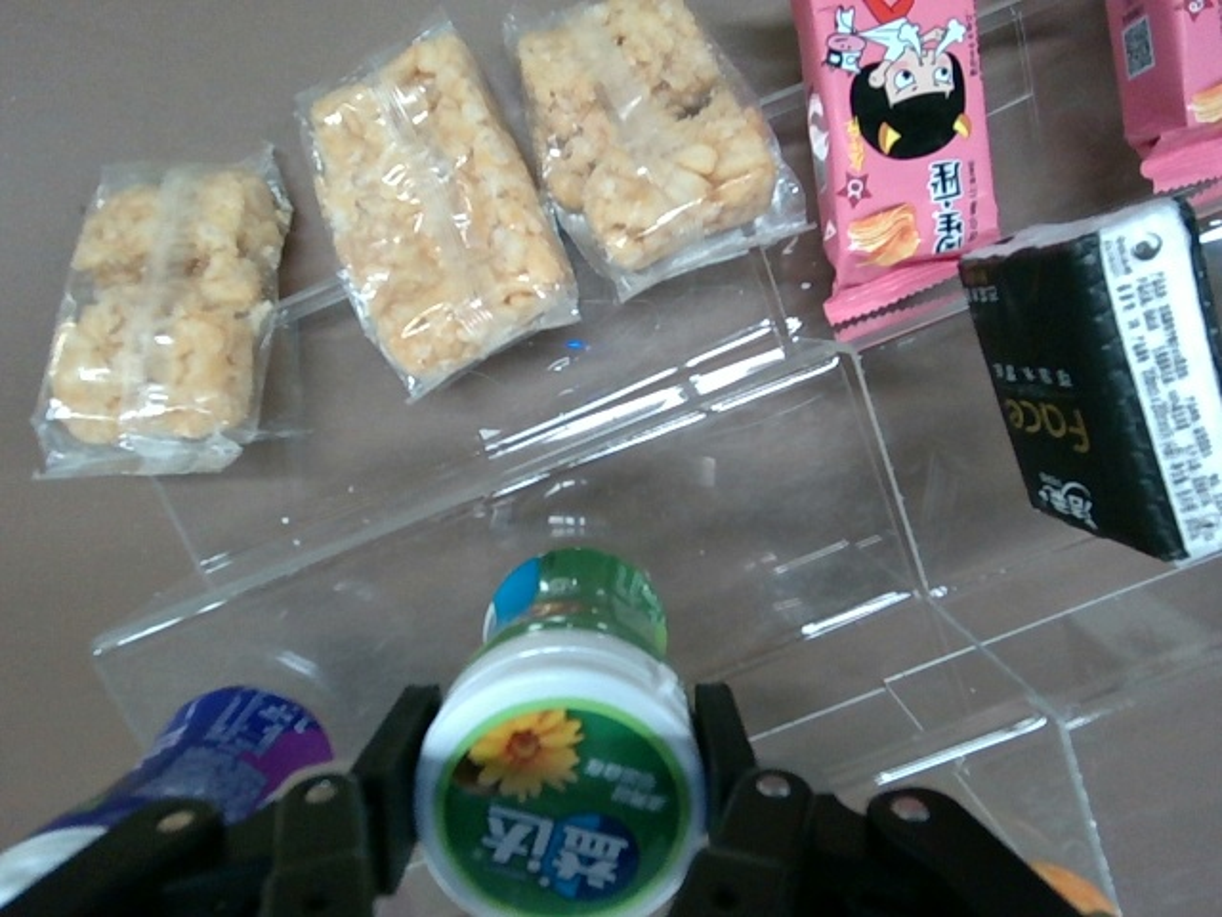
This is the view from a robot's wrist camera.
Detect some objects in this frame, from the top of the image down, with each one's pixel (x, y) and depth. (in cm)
- pink snack package: [898, 111], 21.3 cm
- black tissue pack: [1098, 337], 15.0 cm

